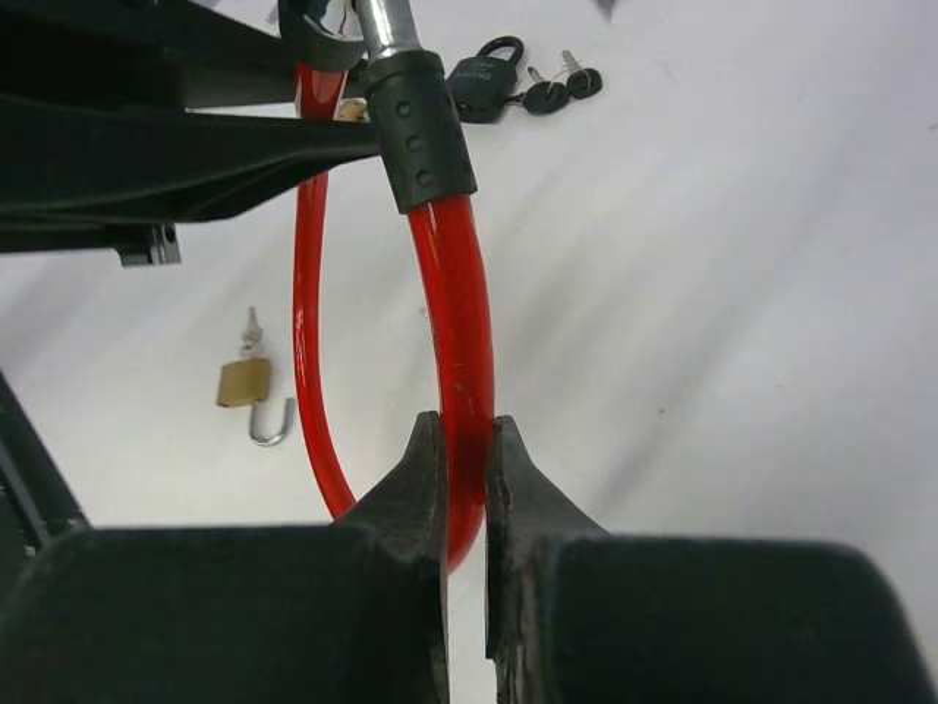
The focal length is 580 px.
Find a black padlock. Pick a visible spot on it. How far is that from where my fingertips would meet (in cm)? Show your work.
Where the fingertips would meet: pixel (471, 430), depth ≈ 14.9 cm
Black padlock: pixel (484, 79), depth ≈ 44.4 cm
Forward = object depth − fingertip depth = 44.4 − 14.9 = 29.5 cm
Right of the fingertips ≈ 0.9 cm
Down from the fingertips ≈ -23.5 cm
Straight-line distance = √(forward² + right² + down²) = √(29.5² + 0.9² + (-23.5)²) = 37.7 cm
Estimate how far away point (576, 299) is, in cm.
36.2
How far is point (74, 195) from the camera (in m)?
0.119
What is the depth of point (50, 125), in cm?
11.4
